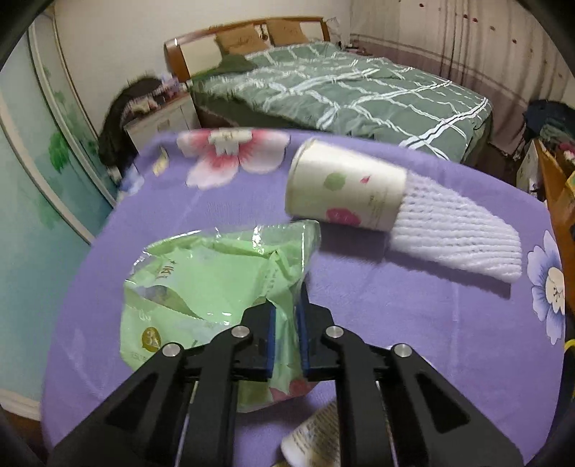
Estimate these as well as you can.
Compute the norm of the vector from the green wrapper at (216, 273) to the paper cup at (345, 186). No need to be exact.
Answer: 104mm
Tell me the distance from the viewpoint to the green wrapper at (216, 273). No need to be exact.
Answer: 128mm
Which of the paper cup at (345, 186) or the spot at pixel (133, 189) is the shorter distance from the camera?
Answer: the paper cup at (345, 186)
